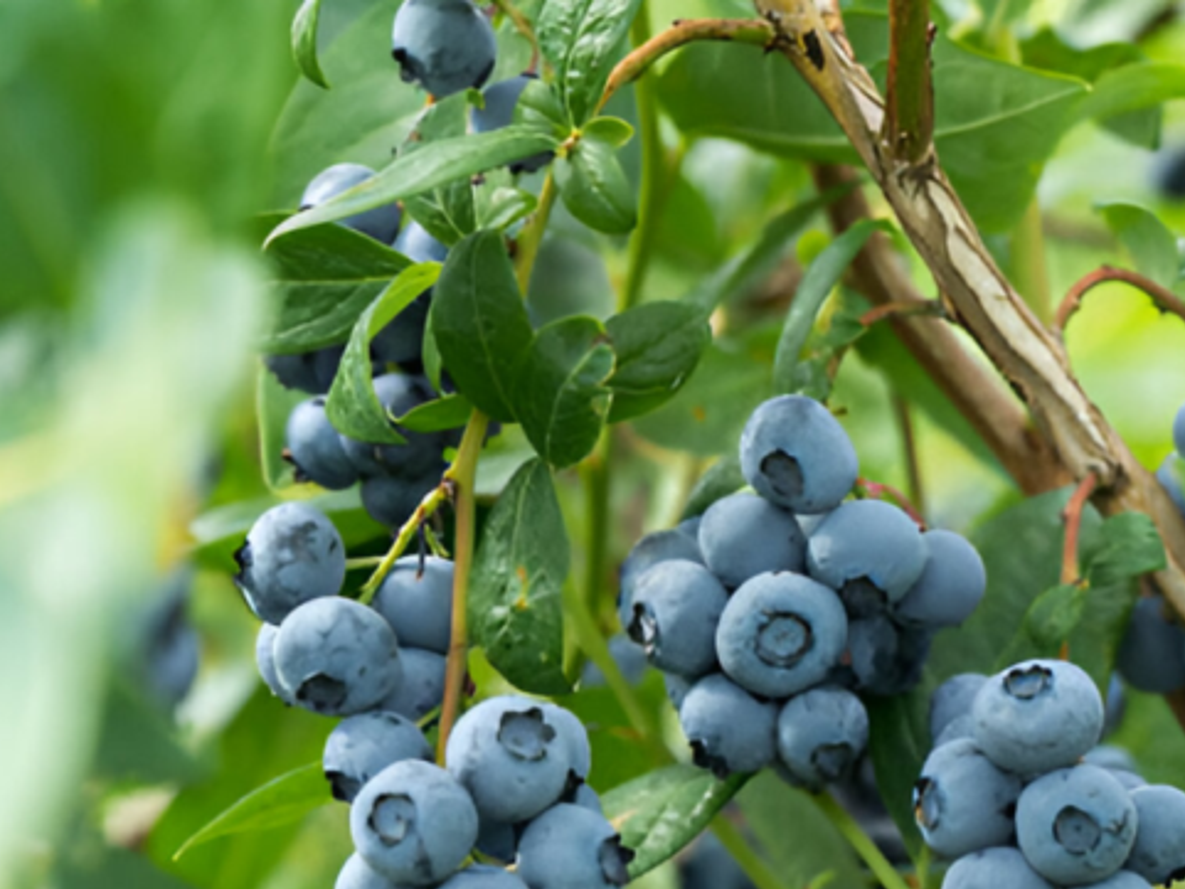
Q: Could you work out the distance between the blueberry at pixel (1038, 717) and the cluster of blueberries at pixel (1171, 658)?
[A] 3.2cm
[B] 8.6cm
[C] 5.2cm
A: [C]
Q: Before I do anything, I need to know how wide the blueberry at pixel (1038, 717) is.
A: 1.6cm
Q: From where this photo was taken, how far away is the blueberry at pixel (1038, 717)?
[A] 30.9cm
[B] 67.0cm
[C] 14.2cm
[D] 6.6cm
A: [A]
